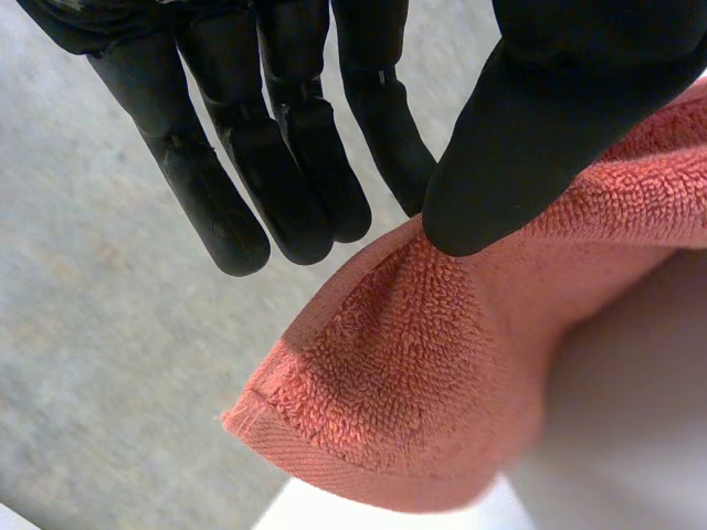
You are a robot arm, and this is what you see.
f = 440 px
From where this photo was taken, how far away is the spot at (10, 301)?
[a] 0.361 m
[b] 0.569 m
[b]
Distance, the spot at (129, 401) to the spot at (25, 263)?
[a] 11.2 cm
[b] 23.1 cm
[b]
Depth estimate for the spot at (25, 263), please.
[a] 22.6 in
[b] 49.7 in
[a]
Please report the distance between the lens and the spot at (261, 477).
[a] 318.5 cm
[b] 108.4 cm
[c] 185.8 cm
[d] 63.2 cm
[d]
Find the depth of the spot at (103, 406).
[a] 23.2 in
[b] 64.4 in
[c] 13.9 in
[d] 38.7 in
[a]
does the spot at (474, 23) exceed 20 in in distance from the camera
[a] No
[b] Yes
[b]
